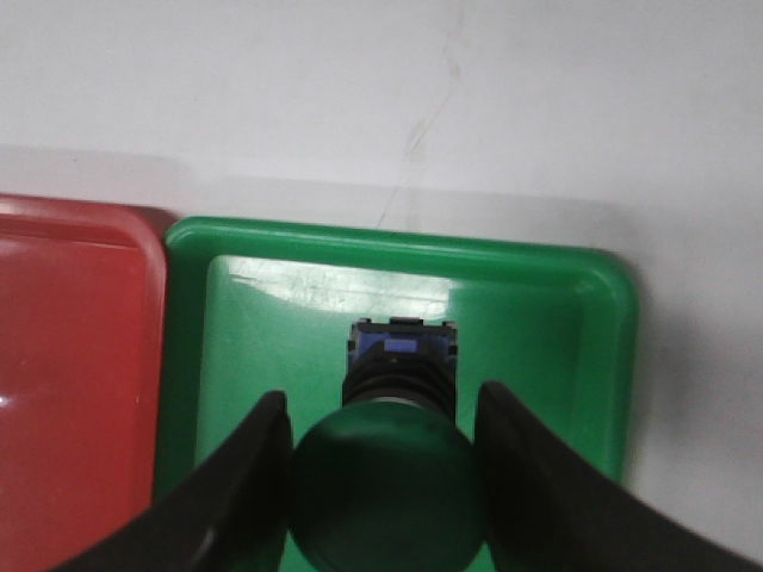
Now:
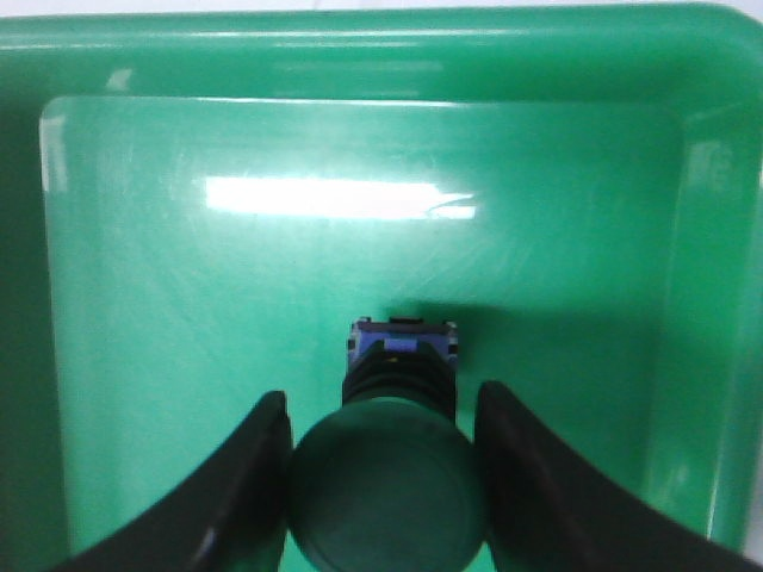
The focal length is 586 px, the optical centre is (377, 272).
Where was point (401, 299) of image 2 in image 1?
hidden
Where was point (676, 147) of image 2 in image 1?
[576, 313]
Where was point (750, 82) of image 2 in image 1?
[606, 289]
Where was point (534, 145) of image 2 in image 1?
[497, 305]
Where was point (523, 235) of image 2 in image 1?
[490, 356]
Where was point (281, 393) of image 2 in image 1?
on the gripper
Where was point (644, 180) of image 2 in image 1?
[558, 330]
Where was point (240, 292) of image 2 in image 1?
[315, 379]
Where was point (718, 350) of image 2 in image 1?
[594, 431]
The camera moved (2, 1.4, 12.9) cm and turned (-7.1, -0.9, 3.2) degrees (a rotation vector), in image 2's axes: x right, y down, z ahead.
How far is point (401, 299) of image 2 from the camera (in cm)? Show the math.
In image 1: hidden, so can't triangulate
Estimated depth ≈ 19.2 cm
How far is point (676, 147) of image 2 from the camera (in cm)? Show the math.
In image 1: (576, 313)
Lens distortion: small
Without the rotation = (576, 313) rotated by (7.1, 0.9, -3.2) degrees = (586, 229)
Parallax in x = 586 - 676 = -90 px
Pixels from centre = 586 - 377 = 209 px
Depth = (focal length · move right - pixels from centre · move ahead) / parallax = (586 · 2 - 209 · 12.9) / (-90) = (1172 - 2696.1) / (-90) = -1524.1 / (-90) = 16.9 cm
